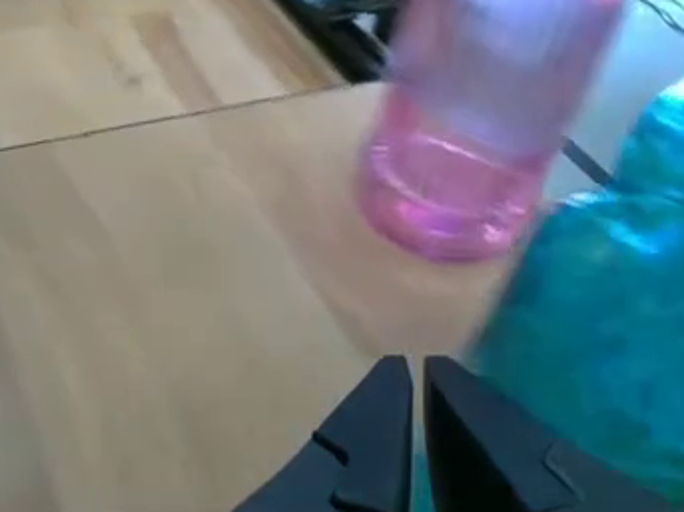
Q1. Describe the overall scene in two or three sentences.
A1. A light wooden surface fills much of the view, with a see-through pink container standing on it. A shiny teal object that looks like a bag or pouch is on the right, and dark gripper fingers reach in from the bottom. The picture is somewhat blurry.

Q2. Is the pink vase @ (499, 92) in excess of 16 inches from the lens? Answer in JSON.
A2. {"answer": false}

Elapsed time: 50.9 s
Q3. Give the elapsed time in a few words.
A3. 50.9 seconds

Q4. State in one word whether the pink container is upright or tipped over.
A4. Upright

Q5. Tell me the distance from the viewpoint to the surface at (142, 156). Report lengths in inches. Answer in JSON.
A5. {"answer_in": 9.2}

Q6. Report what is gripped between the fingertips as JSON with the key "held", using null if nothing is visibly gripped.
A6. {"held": null}

